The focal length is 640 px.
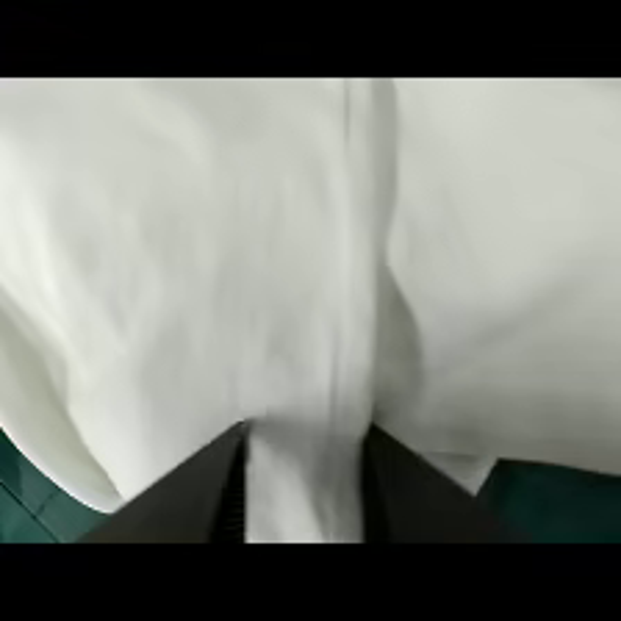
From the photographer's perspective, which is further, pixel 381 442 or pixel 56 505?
pixel 56 505

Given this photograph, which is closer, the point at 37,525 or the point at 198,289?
the point at 198,289

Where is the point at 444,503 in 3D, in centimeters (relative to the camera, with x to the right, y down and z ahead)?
(3.3, 3.0, 12.0)

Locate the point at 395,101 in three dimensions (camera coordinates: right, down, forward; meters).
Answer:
(0.026, -0.051, 0.134)

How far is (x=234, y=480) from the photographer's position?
13.8 cm

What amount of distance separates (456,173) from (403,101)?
19mm

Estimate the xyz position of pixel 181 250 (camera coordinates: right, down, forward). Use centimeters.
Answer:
(-2.5, -2.6, 17.8)

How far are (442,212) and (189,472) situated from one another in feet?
0.250

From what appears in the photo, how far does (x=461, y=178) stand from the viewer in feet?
0.425

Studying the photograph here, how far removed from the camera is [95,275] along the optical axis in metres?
0.195

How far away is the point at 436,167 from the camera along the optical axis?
13.2cm

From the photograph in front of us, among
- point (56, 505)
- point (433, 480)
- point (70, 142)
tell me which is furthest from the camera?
point (56, 505)

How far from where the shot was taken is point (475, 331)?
140mm

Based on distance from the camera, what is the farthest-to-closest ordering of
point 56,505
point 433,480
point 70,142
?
point 56,505, point 70,142, point 433,480

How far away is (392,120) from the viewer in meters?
0.136

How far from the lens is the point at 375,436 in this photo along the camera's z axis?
15.7 cm

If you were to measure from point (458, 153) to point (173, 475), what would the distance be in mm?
87

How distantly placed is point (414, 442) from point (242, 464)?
0.047m

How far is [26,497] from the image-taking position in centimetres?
37.4

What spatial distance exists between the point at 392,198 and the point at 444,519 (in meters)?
0.070

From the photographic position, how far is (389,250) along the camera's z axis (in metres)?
0.148

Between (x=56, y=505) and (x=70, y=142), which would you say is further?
(x=56, y=505)
